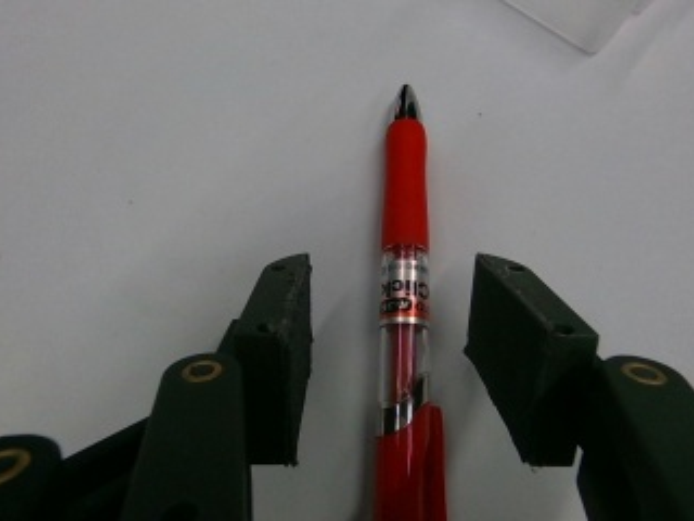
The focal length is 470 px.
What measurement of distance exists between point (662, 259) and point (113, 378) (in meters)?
0.15

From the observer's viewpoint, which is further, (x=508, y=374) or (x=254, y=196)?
(x=254, y=196)

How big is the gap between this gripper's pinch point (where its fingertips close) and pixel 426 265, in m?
0.01

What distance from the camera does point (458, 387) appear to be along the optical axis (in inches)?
4.49

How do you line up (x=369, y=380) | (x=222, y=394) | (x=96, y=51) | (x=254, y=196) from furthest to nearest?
(x=96, y=51) → (x=254, y=196) → (x=369, y=380) → (x=222, y=394)

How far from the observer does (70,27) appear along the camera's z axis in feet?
0.53

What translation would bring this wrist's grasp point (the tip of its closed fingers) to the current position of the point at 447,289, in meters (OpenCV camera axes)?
(0.016, 0.000, 0.011)

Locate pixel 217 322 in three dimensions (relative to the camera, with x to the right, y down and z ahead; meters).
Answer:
(-0.033, 0.016, 0.120)

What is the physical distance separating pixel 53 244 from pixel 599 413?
135 mm

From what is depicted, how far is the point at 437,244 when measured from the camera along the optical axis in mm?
129

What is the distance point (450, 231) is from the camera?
0.430ft

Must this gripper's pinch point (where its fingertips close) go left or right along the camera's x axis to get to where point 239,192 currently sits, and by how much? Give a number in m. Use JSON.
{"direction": "left", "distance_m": 0.042}

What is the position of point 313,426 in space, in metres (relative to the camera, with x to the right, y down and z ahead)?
(-0.008, 0.039, 0.110)

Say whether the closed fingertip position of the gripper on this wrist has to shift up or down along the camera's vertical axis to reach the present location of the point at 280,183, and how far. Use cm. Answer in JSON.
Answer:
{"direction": "up", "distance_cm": 3.0}

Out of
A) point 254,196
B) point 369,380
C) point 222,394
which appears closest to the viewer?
point 222,394

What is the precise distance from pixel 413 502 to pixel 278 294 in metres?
0.05

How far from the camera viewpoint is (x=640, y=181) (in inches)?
5.42

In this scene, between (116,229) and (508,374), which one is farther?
(116,229)

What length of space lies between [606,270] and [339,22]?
11.8 centimetres

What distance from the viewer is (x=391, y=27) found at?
0.533 feet

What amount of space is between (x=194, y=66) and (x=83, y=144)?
0.04 m

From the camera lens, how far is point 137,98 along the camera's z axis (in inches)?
5.87

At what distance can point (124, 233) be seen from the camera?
0.13 metres

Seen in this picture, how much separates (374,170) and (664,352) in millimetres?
90

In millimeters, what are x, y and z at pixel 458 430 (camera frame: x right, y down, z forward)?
(26, 40, 110)

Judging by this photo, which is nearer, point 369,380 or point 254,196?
point 369,380

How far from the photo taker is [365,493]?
0.10m
